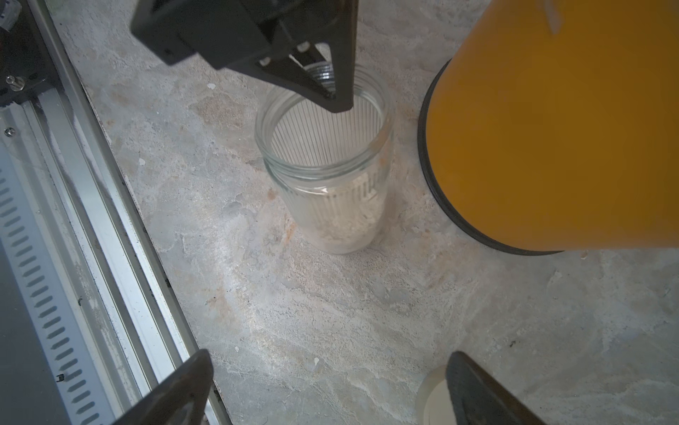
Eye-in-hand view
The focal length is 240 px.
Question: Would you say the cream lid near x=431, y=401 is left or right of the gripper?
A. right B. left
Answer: A

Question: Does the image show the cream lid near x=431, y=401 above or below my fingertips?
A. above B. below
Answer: B

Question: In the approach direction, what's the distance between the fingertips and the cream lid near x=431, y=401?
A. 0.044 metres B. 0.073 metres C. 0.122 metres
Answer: B

